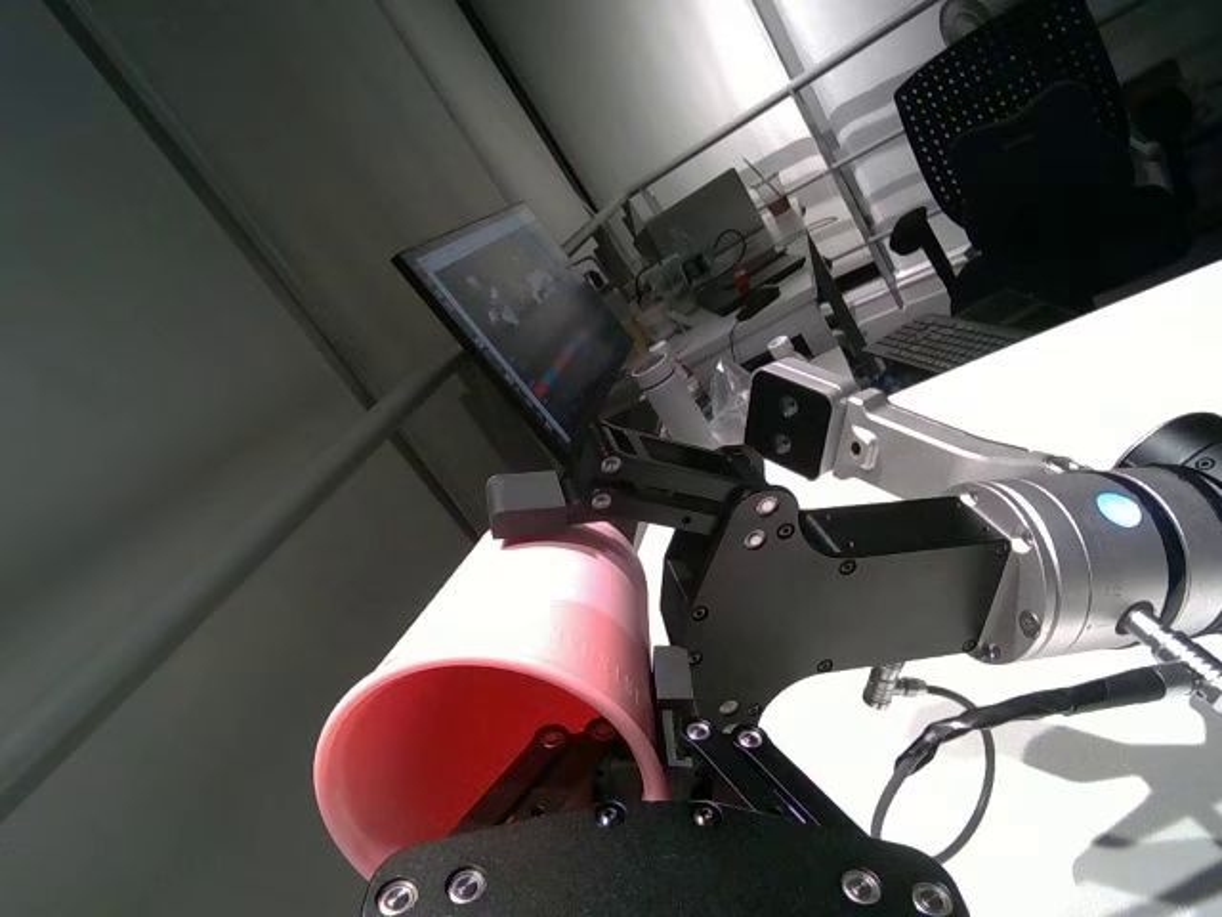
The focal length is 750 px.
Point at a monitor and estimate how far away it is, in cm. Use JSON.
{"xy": [493, 277], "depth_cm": 117.6}
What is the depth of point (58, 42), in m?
1.106
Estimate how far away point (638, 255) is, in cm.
244.1
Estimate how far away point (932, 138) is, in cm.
199.8
